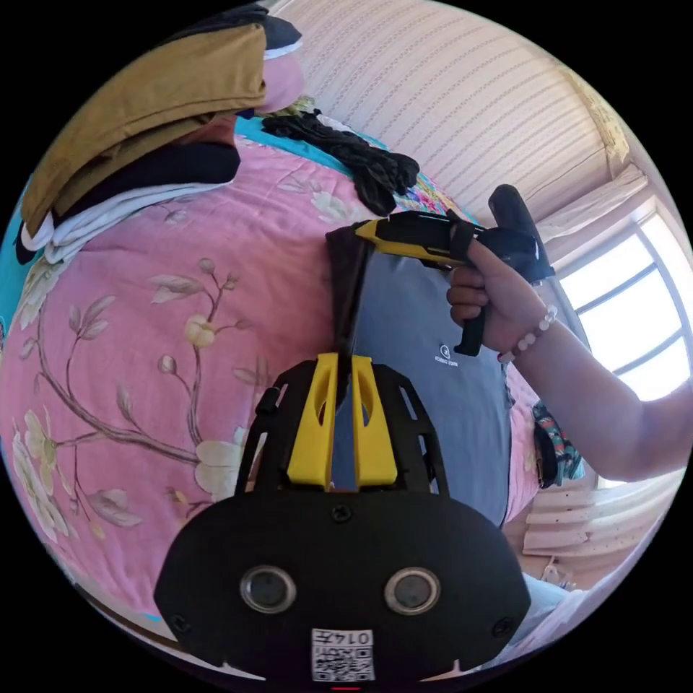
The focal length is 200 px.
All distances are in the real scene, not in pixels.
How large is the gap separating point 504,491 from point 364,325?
53.2 cm

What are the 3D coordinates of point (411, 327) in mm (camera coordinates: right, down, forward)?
(111, -46, 351)

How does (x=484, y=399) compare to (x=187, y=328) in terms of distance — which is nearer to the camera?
(x=187, y=328)

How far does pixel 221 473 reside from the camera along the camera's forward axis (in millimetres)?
133

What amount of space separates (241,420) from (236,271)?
0.528 ft

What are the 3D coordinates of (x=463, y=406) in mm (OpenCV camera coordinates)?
(223, 103, 355)

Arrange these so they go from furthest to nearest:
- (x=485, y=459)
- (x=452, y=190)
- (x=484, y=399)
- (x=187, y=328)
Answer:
(x=452, y=190) → (x=484, y=399) → (x=485, y=459) → (x=187, y=328)

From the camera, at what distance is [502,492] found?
33.6 centimetres

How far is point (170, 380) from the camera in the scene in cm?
13.3

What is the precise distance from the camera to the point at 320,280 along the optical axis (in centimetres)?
26.6

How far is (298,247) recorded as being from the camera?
0.264 meters

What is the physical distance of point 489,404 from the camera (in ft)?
1.346

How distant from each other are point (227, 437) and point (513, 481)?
67.9cm

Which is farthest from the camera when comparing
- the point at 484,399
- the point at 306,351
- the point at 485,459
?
the point at 484,399

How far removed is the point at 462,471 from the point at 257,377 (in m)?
0.349

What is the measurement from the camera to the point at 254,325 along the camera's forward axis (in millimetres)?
194

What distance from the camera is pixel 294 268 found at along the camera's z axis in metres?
0.248

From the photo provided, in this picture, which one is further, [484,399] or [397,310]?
[484,399]

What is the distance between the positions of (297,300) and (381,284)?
0.171 m

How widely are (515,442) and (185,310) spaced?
0.783 m

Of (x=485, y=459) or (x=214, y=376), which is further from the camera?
(x=485, y=459)

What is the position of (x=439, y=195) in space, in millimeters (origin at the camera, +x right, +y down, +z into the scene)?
(612, -1078, 1054)

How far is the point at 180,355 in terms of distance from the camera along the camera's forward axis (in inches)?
5.65
